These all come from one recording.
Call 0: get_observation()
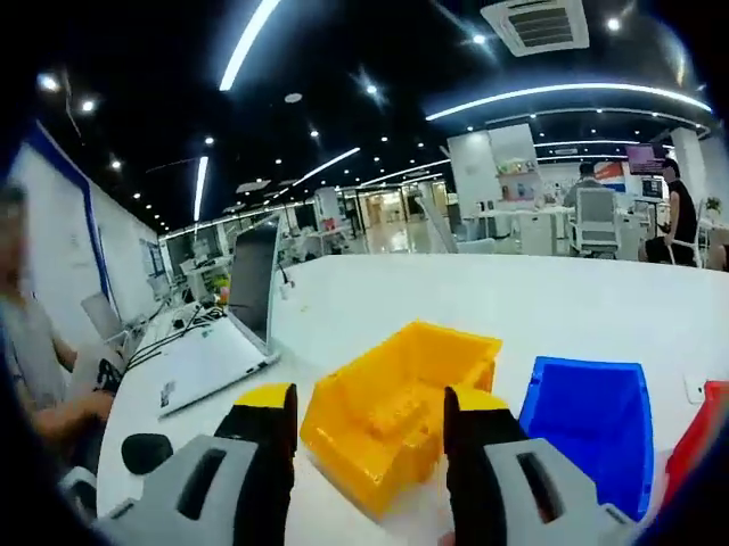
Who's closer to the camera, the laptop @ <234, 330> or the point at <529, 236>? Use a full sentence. Of the laptop @ <234, 330> and the point at <529, 236>, the shallower in depth is the laptop @ <234, 330>.
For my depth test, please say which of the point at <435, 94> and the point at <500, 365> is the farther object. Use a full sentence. As for the point at <435, 94> and the point at <500, 365>, the farther away is the point at <435, 94>.
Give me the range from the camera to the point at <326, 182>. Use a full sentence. The depth of the point at <326, 182> is 5.02 m.
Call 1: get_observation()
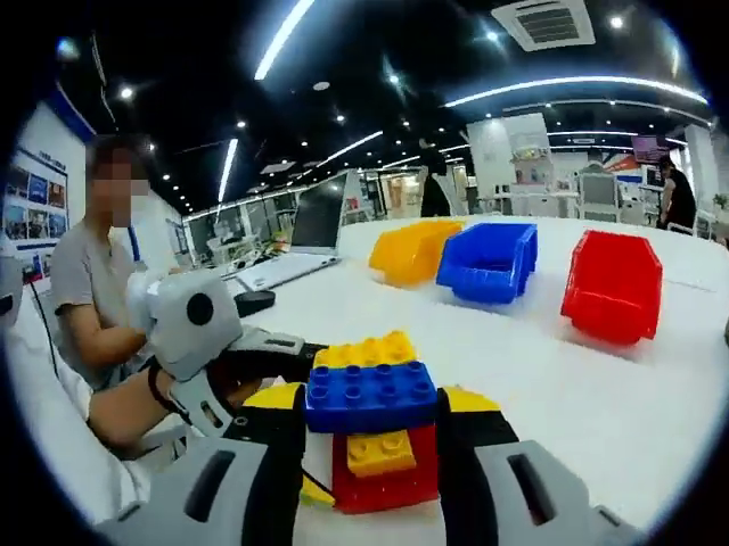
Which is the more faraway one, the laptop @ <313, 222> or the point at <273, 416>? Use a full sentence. Of the laptop @ <313, 222> and the point at <273, 416>, the one with the larger depth is the laptop @ <313, 222>.
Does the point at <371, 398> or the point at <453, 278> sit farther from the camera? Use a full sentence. Between the point at <371, 398> and the point at <453, 278>, the greater distance from the camera belongs to the point at <453, 278>.
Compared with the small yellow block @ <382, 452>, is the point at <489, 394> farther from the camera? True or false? True
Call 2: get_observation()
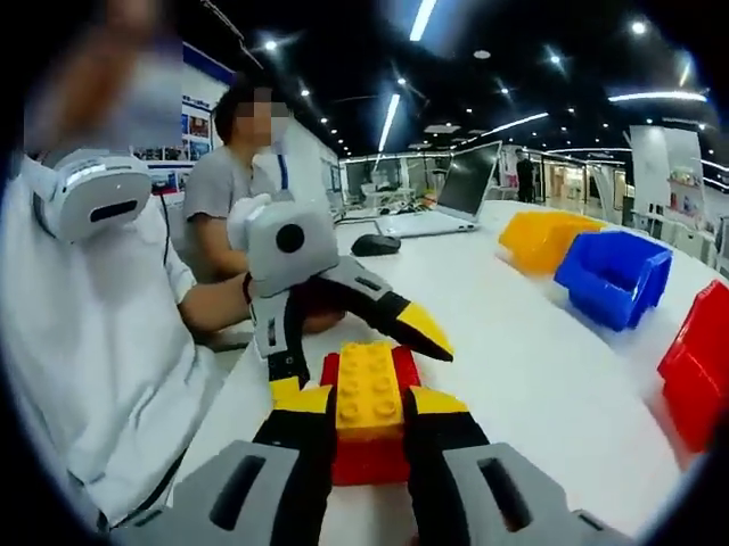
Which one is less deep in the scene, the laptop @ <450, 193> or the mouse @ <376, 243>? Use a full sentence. For the laptop @ <450, 193> versus the mouse @ <376, 243>, closer to the camera is the mouse.
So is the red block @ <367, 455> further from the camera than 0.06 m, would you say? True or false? True
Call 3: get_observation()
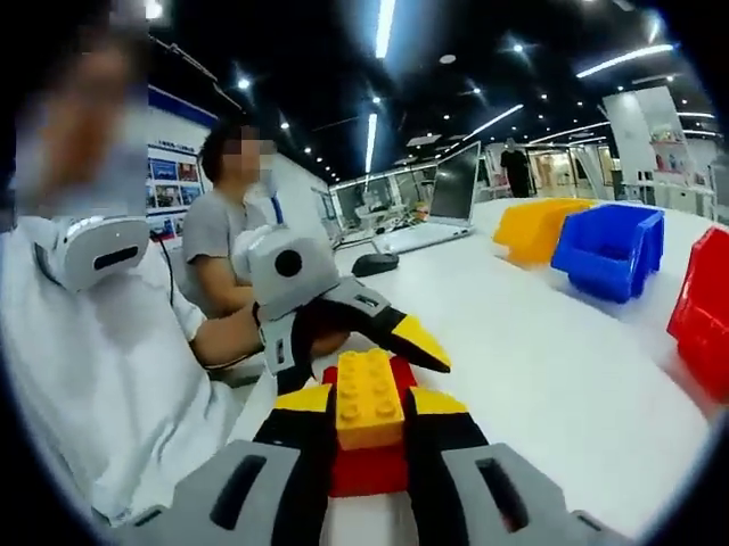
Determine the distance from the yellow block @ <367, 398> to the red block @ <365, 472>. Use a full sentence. The Euclidean distance from the yellow block @ <367, 398> to the red block @ <365, 472> measures 0.04 m.
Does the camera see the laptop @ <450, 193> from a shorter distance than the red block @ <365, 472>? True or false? False
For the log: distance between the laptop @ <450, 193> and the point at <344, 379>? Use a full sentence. The straight-line distance between the laptop @ <450, 193> and the point at <344, 379> is 0.73 m.
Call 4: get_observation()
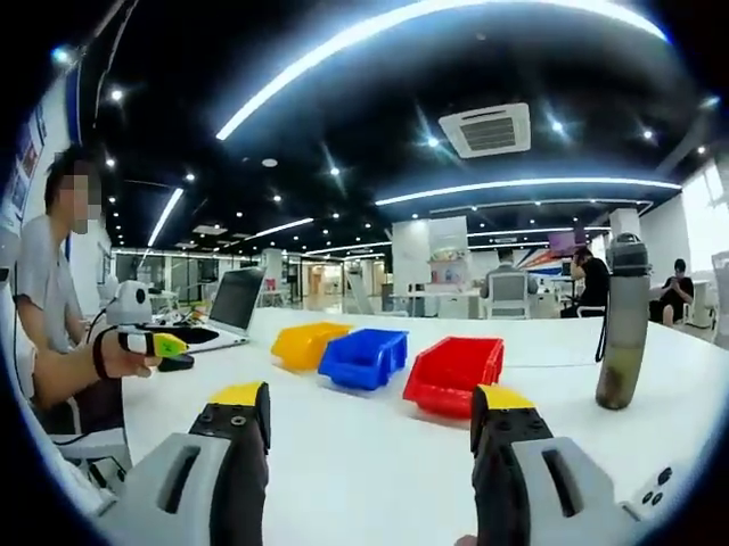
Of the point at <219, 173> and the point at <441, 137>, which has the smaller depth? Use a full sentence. When the point at <219, 173> and the point at <441, 137> are compared by distance to the camera, the closer is the point at <441, 137>.
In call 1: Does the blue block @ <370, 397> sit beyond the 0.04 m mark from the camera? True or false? True
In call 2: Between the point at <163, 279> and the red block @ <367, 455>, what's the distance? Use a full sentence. Going straight from the point at <163, 279> to the red block @ <367, 455> covers 0.38 m.
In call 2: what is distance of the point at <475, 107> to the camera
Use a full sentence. Relative to the camera, the point at <475, 107> sits at a depth of 3.48 m.
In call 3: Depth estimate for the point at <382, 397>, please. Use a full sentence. The point at <382, 397> lies at roughly 0.10 m from the camera.
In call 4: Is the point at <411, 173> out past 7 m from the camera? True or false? False
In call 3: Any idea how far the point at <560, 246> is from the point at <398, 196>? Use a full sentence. The point at <398, 196> lies at a distance from the point at <560, 246> of about 5.78 m.
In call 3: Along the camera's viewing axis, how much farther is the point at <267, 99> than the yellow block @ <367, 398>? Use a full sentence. The depth of the point at <267, 99> exceeds that of the yellow block @ <367, 398> by 2.26 m.
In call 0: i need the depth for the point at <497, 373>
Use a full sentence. The camera is separated from the point at <497, 373> by 0.25 m.
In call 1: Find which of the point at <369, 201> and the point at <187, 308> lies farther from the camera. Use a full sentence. Between the point at <369, 201> and the point at <187, 308>, the greater distance from the camera belongs to the point at <369, 201>.
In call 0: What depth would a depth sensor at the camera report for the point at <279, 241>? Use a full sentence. From where the picture was taken, the point at <279, 241> is about 0.37 m away.
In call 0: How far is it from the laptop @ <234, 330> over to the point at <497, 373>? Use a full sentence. Between the laptop @ <234, 330> and the point at <497, 373>, the distance is 0.55 m.
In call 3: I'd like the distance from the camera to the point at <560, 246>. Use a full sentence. The range from the camera to the point at <560, 246> is 0.21 m.
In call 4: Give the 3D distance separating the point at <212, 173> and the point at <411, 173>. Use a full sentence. Taking depth into account, the point at <212, 173> and the point at <411, 173> are 3.15 m apart.
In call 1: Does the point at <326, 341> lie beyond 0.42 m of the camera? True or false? False
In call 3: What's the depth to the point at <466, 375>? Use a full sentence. In camera coordinates, the point at <466, 375> has a depth of 0.16 m.
